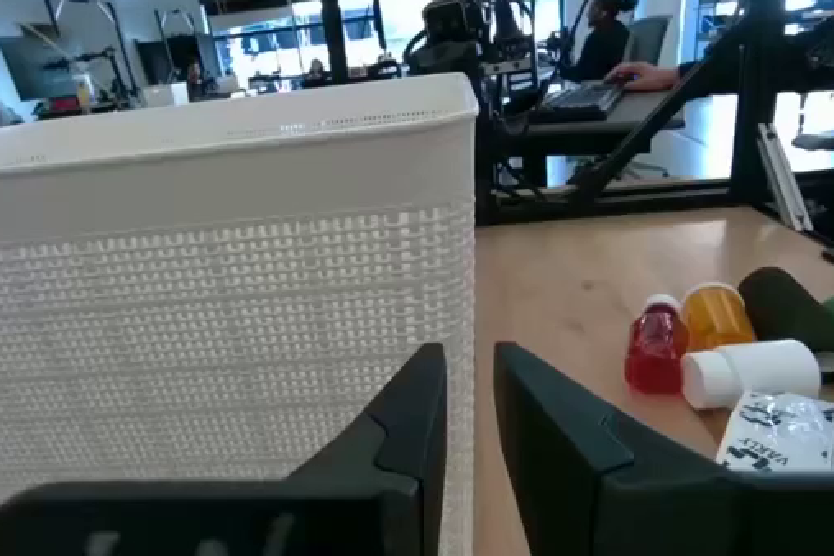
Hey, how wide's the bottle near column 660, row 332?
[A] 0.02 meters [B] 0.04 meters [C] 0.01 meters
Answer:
[B]
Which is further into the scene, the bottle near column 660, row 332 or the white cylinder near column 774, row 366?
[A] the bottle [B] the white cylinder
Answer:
[A]
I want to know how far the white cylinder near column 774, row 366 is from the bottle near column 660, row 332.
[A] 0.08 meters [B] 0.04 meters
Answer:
[A]
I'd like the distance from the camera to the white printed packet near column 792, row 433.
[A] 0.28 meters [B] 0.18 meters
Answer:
[A]
